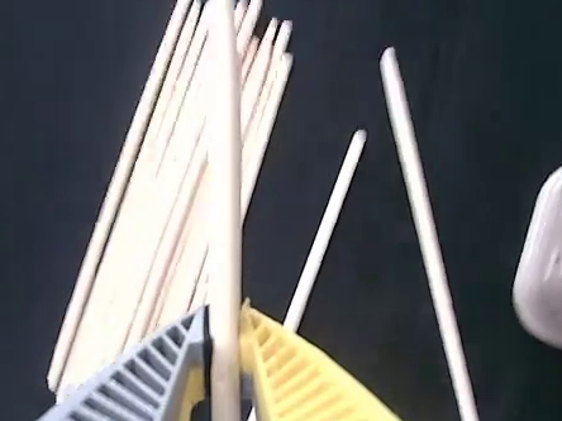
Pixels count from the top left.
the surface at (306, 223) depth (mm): 258
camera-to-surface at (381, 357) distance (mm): 242
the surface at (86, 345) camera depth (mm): 256
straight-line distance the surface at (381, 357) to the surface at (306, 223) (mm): 66
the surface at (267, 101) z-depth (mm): 273
